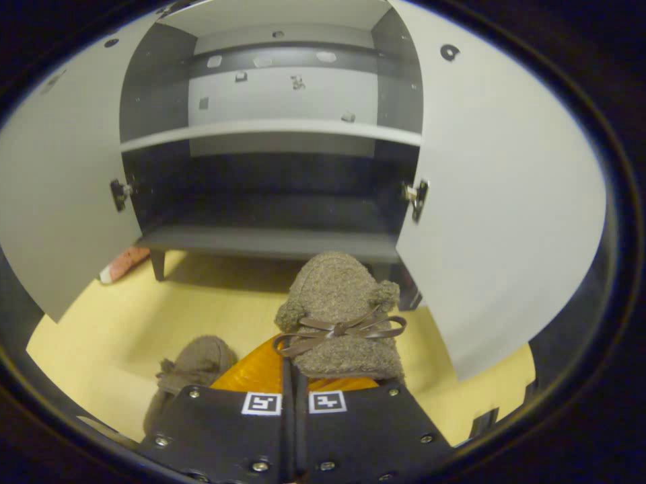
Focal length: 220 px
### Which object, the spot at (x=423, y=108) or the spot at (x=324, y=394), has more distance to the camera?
spot at (x=423, y=108)

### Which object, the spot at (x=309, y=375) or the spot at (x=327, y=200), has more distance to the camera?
spot at (x=327, y=200)

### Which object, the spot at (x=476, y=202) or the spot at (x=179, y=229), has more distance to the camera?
spot at (x=179, y=229)

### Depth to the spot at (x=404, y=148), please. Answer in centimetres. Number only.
32.3

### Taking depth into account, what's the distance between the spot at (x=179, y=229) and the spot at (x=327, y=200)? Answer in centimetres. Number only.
33.3

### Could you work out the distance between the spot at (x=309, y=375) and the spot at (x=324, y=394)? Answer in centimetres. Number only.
2.2

